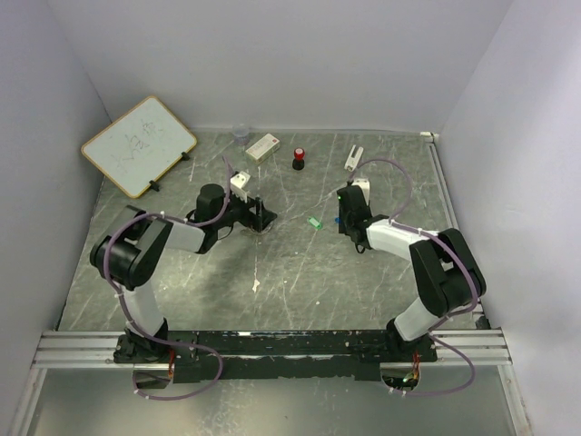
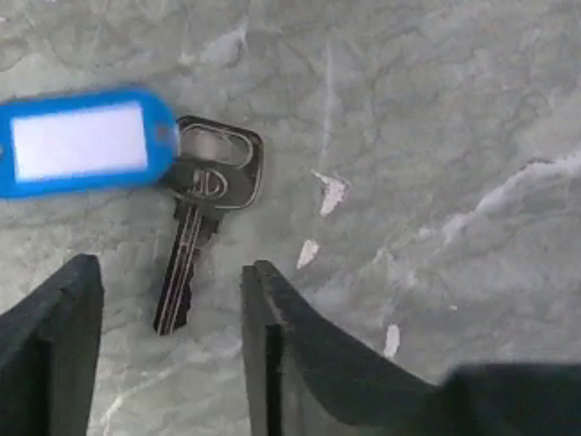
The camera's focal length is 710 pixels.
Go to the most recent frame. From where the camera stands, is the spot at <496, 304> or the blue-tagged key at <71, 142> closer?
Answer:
It looks like the blue-tagged key at <71, 142> is nearer.
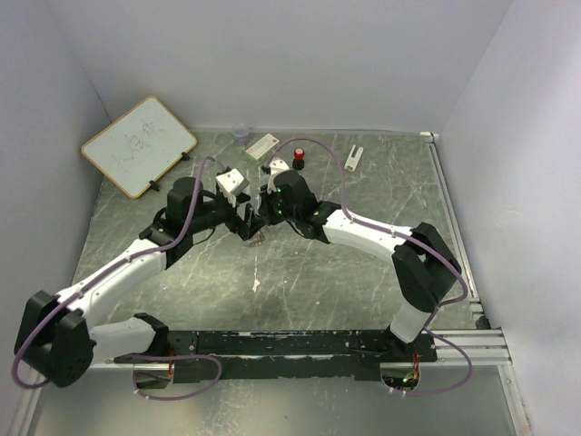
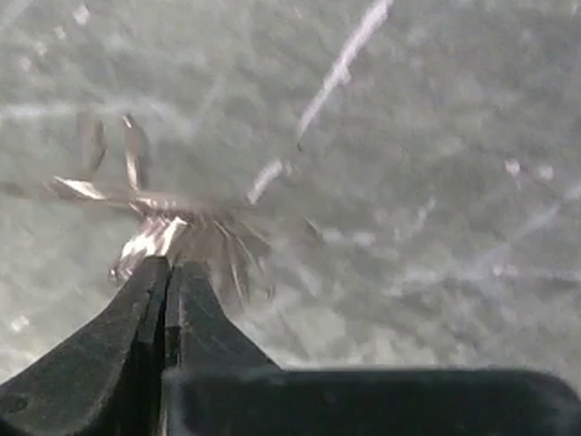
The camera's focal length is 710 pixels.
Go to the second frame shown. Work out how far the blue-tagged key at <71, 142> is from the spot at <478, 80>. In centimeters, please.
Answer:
About 10.0cm, straight-line.
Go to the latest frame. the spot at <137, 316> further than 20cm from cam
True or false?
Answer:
False.
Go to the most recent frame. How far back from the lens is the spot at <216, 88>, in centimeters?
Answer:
It's roughly 26.6cm from the lens.
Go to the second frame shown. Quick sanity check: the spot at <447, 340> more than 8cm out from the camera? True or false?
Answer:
True.
